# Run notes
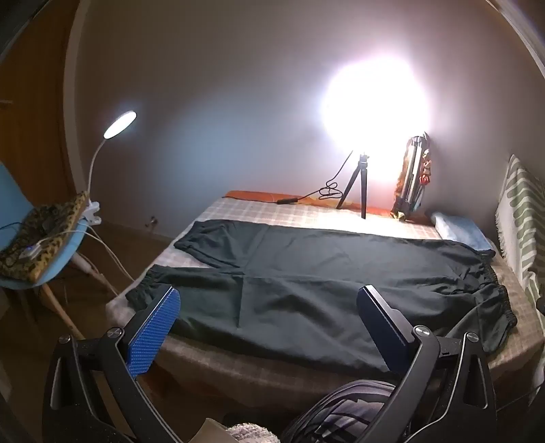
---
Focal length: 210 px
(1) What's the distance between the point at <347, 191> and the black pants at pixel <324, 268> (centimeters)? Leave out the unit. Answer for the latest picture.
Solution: 34.1
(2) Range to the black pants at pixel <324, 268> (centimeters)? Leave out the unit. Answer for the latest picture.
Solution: 41.2
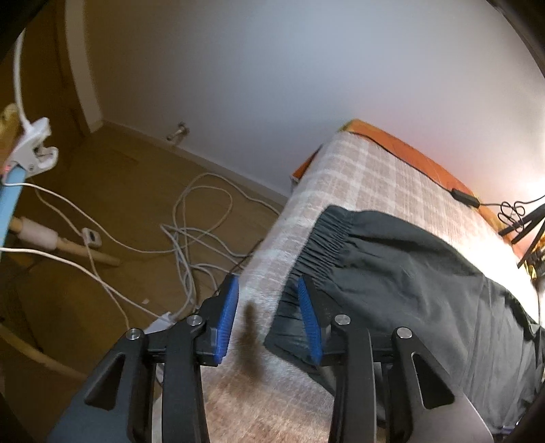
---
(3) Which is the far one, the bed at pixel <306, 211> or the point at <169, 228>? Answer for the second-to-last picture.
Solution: point at <169, 228>
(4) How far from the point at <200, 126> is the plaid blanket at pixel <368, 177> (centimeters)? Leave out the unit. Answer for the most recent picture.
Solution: 52.9
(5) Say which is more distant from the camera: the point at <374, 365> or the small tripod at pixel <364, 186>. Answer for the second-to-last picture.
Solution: small tripod at pixel <364, 186>
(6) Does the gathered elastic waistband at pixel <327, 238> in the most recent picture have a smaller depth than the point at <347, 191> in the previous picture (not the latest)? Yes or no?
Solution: yes
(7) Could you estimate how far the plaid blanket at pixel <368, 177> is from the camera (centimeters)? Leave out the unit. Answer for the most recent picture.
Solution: 22.8
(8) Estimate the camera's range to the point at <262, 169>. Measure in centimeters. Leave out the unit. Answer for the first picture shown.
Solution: 73.2
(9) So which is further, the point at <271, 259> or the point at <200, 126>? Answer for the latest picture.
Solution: point at <200, 126>
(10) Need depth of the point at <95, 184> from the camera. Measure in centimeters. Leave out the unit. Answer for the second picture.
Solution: 60.4
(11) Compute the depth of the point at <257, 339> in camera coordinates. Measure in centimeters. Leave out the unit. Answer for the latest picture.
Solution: 12.4
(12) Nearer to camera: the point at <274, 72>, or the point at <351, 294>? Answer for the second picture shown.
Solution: point at <351, 294>
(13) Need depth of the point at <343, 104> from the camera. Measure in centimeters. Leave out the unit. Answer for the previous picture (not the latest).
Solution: 53.3
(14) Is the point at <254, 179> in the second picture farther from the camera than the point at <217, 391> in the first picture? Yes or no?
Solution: yes
